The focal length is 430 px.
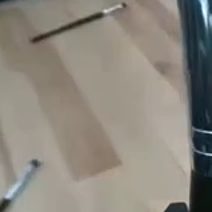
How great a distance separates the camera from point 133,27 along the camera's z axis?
23.02 inches

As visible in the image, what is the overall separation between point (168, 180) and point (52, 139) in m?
0.13

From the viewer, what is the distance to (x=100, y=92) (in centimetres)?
48.5

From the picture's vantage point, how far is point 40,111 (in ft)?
1.56

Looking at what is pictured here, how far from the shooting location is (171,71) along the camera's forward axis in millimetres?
496

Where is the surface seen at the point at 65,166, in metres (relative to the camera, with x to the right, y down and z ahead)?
(-0.035, 0.056, 0.406)

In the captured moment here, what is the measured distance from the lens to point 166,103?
45.2 centimetres

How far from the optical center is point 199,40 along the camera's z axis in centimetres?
7.6

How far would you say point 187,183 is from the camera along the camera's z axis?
36.4cm

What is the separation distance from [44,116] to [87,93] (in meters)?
0.05

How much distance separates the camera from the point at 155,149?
0.40 m

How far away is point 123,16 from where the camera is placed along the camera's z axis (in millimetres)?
612

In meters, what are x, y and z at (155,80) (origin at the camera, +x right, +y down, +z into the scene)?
(0.056, -0.028, 0.487)

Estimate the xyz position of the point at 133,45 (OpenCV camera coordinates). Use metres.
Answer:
(0.036, -0.074, 0.549)
